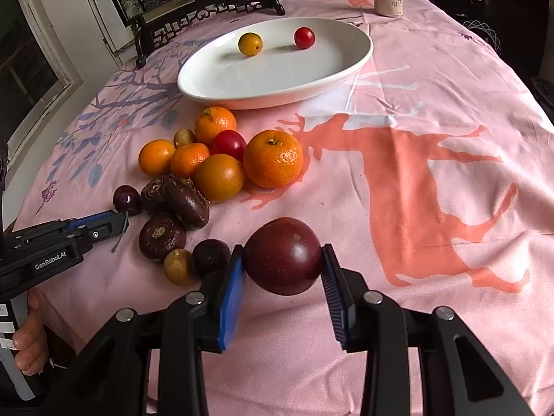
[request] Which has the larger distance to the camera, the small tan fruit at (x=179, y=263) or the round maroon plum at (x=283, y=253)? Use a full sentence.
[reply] Measured from the camera, the farther of the small tan fruit at (x=179, y=263) and the round maroon plum at (x=283, y=253) is the small tan fruit.
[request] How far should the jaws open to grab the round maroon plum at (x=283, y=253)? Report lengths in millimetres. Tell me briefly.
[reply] Measured across, the round maroon plum at (x=283, y=253) comes to 36mm.
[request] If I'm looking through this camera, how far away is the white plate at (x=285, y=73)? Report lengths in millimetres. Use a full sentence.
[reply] Relative to the camera, the white plate at (x=285, y=73) sits at a depth of 282mm.
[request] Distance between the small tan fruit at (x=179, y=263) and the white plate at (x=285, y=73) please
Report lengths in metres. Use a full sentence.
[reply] The Euclidean distance from the small tan fruit at (x=179, y=263) to the white plate at (x=285, y=73) measures 0.246m.
